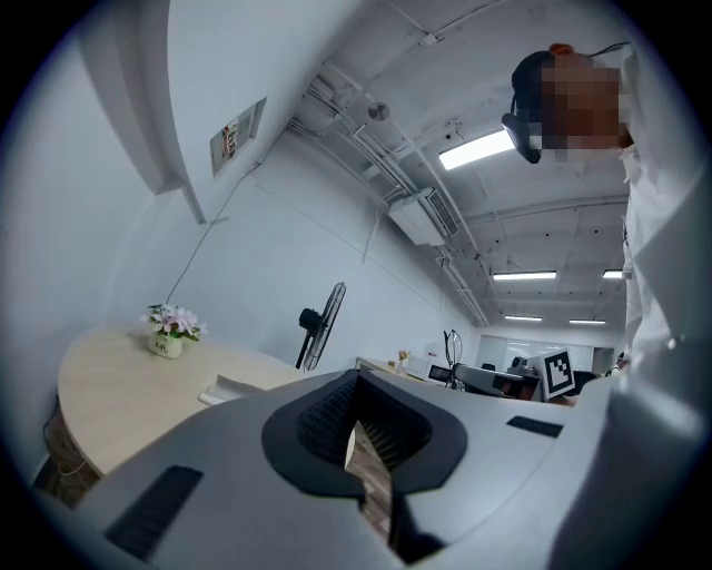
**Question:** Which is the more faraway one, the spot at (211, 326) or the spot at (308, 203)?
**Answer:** the spot at (308, 203)

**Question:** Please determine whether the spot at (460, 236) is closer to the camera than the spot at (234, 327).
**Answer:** no

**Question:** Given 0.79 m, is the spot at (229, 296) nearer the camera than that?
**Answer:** no

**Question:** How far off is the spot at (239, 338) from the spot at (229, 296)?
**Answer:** 0.44 m

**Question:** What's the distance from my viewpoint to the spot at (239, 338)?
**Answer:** 1.45 m

